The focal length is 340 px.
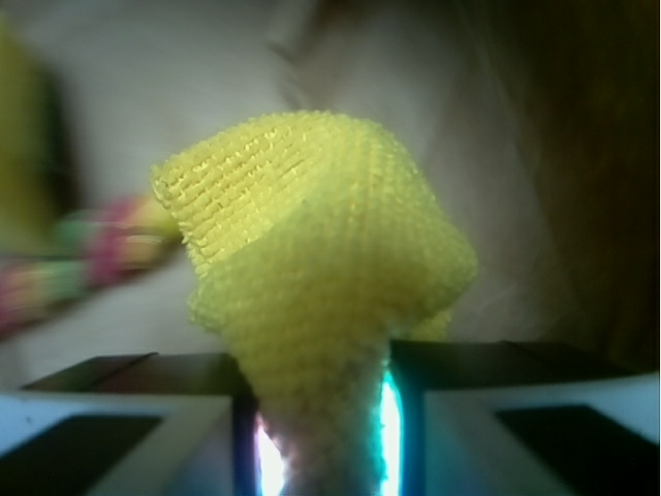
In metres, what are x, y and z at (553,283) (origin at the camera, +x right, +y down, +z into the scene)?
(0.070, 0.009, 0.097)

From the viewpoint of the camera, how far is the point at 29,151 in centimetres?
8.2

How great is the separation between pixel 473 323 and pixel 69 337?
0.113 m

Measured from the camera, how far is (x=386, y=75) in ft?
0.311

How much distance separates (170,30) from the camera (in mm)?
95

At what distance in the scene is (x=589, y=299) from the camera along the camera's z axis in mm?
96

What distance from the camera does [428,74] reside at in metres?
0.095

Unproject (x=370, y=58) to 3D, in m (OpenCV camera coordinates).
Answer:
(0.016, -0.055, 0.095)

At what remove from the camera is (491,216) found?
3.80 inches

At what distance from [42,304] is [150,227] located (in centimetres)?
3.5

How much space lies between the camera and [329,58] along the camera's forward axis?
0.095 metres

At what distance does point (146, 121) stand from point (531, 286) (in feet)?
0.399

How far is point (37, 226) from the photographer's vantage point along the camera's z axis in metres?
0.082

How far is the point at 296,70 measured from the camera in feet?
0.312

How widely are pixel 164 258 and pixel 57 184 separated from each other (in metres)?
0.037

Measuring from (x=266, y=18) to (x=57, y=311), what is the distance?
10.1 centimetres

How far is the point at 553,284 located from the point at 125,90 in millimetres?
138

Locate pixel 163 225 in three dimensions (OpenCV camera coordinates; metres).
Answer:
(-0.040, -0.007, 0.089)
